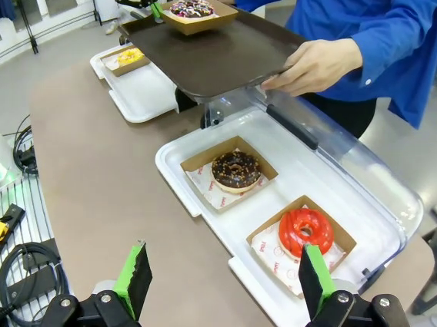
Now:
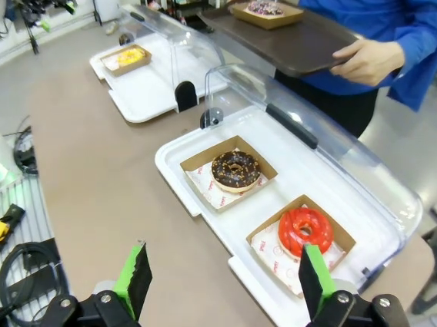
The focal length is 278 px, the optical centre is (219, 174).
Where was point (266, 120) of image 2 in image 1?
[267, 121]
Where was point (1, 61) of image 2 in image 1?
[1, 61]
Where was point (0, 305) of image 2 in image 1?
[0, 305]
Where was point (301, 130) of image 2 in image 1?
[302, 130]
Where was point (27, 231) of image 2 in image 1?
[27, 231]
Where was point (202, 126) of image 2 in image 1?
[203, 126]
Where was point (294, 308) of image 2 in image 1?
[294, 308]
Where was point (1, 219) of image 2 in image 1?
[0, 219]
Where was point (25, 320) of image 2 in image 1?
[25, 320]
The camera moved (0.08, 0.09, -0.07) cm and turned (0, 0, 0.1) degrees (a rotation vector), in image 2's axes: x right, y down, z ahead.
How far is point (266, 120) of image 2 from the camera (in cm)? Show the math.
Match in image 1: (267, 121)
Lens distortion: small
Corrected for the turn = (267, 121) rotated by (0, 0, -0.1) degrees = (267, 121)
Parallax in x = 267 − 266 = 1 px, too small to triangulate
Depth ≈ 64.2 cm
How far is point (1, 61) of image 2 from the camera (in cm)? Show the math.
Match in image 1: (1, 61)
Lens distortion: too large to triangulate
Depth ≈ 275.1 cm
